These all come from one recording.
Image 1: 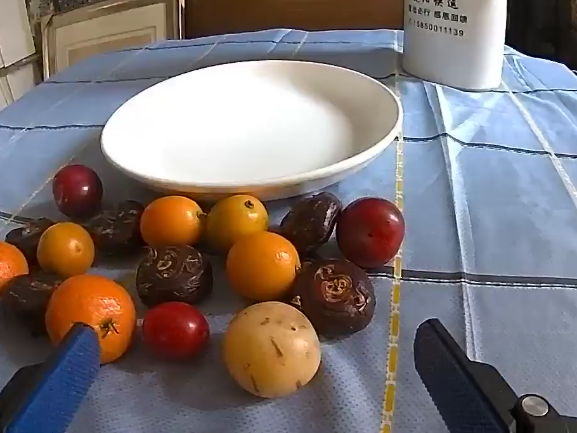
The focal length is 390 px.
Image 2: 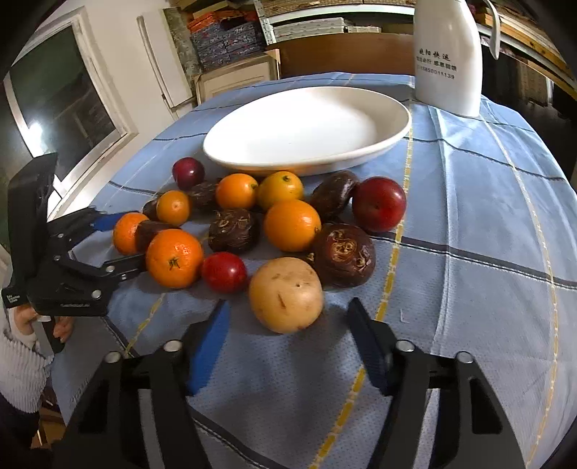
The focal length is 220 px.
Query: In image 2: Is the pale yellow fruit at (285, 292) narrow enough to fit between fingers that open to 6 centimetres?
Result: Yes.
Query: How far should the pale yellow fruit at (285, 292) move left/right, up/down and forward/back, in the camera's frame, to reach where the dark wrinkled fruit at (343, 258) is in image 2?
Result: 3.3 centimetres right, 1.6 centimetres up, 1.6 centimetres forward.
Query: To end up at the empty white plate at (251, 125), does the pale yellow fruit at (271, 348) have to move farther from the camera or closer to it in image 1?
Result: Farther.
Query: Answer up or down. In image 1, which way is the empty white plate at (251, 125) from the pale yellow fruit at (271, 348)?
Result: Up.
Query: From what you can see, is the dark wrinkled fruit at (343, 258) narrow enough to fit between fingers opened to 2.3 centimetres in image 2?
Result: No.
